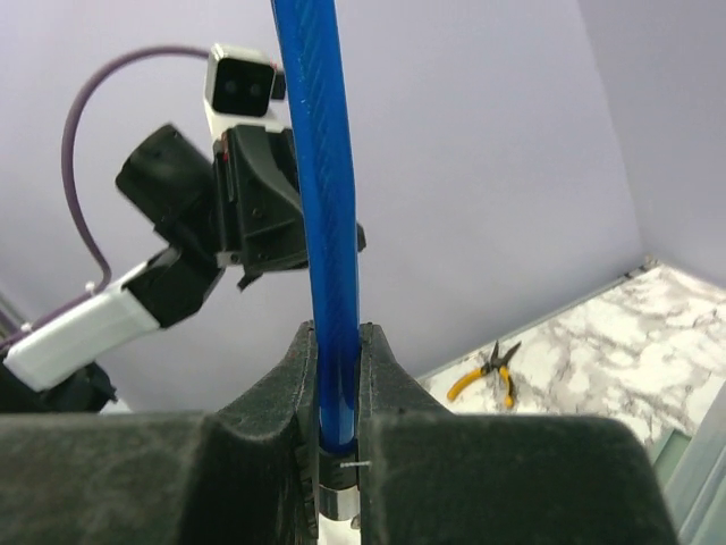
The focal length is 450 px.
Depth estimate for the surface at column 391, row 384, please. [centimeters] 9.2 centimeters
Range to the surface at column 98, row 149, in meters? 0.659 meters
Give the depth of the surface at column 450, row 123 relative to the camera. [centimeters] 71.1 centimeters
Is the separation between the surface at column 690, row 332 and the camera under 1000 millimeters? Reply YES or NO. YES
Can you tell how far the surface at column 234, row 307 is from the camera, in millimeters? 788 millimeters
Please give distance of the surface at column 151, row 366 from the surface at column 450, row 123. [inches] 26.7 inches
